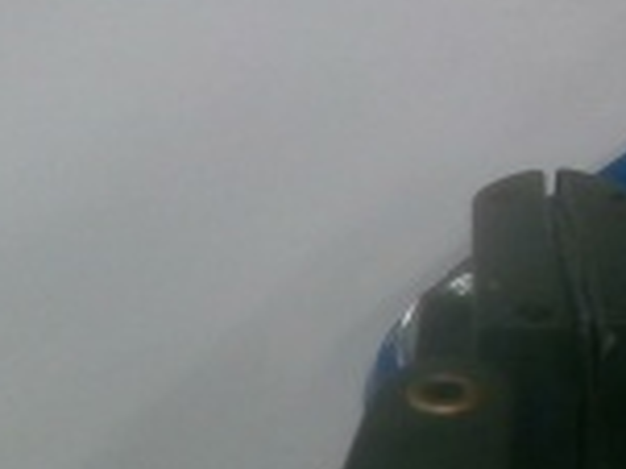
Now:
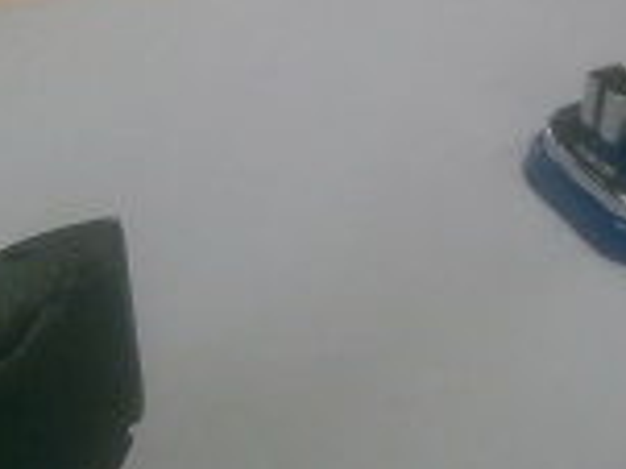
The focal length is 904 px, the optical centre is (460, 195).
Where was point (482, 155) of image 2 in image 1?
[297, 387]
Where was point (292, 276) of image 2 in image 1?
out of view
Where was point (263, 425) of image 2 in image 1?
out of view
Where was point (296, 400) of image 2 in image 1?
out of view
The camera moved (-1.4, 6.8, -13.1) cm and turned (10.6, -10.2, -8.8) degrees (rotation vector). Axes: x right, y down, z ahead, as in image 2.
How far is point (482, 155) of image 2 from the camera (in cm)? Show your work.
Same point in image 1: (297, 387)
Lens distortion: small
Without the rotation = (297, 387) rotated by (-10.6, 10.2, 8.8) degrees = (413, 549)
Parallax in y = 549 − 155 = 394 px
Pixels from centre = 549 − 195 = 354 px
Depth = (focal length × move down − pixels from centre × move ahead) ÷ parallax = (904 × 6.8 − 354 × (-13.1)) ÷ 394 = (6147.2 − (-4637.4)) ÷ 394 = 10784.6 ÷ 394 = 27.4 cm
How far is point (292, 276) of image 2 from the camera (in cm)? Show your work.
Same point in image 1: out of view, so can't triangulate
Estimated depth ≈ 23.1 cm
